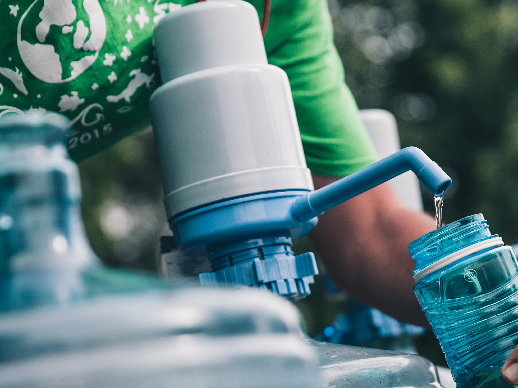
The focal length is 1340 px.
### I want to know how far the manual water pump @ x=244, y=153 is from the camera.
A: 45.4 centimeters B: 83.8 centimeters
B

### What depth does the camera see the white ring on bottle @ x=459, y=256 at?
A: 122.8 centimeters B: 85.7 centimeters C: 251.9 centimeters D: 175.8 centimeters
B

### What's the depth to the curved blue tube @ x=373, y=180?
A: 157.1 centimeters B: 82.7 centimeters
B

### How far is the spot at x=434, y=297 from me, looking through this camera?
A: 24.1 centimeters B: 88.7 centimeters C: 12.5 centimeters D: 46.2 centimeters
B

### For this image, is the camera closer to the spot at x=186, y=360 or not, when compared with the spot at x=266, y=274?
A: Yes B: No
A

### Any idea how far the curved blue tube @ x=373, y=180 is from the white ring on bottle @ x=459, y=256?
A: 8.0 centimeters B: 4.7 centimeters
A

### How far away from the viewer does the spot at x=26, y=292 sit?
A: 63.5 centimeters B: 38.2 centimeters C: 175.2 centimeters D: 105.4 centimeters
A

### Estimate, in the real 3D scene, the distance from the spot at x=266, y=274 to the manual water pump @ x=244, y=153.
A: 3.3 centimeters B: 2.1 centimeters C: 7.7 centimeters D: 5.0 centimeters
C

